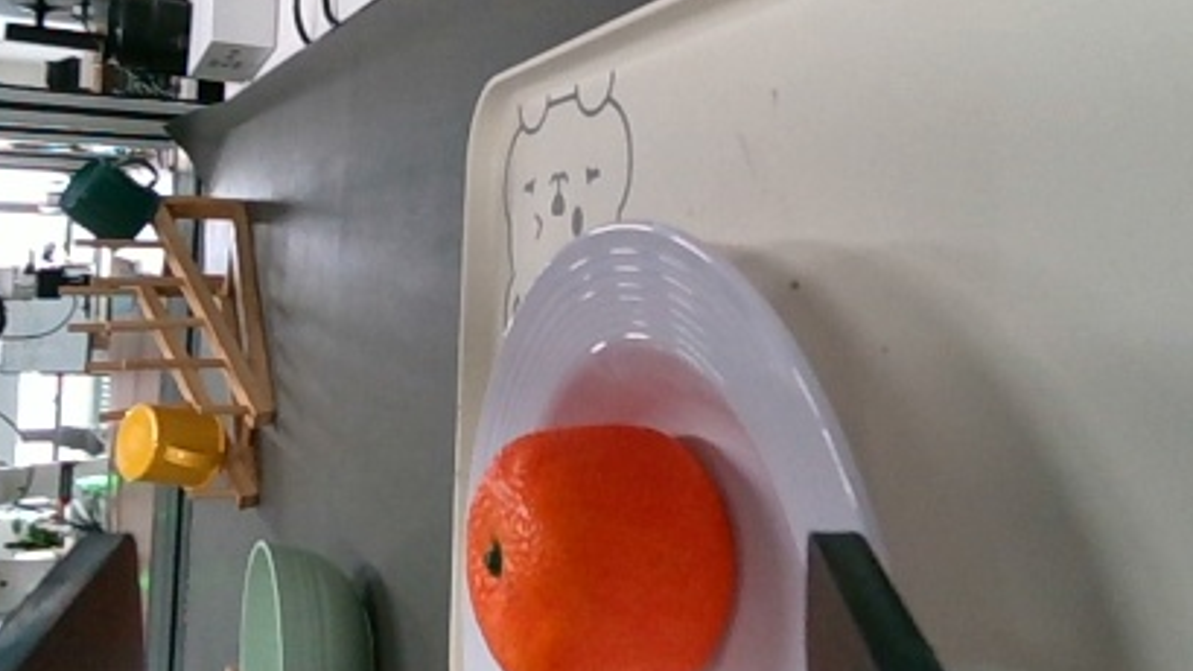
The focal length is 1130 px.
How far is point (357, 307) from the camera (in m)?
0.683
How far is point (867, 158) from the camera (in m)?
0.253
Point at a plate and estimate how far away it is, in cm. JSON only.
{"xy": [637, 328], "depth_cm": 29.7}
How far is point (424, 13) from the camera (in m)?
0.598
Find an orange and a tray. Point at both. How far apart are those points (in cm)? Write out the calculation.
Orange: at (596, 526), depth ≈ 26.8 cm
Tray: at (1063, 138), depth ≈ 20.3 cm
Gap across the image ≈ 12.1 cm
Depth gap = 26.8 - 20.3 = 6.5 cm
Distance = √(gap across the image² + depth gap²) = √(12.1² + 6.5²) = 13.7 cm
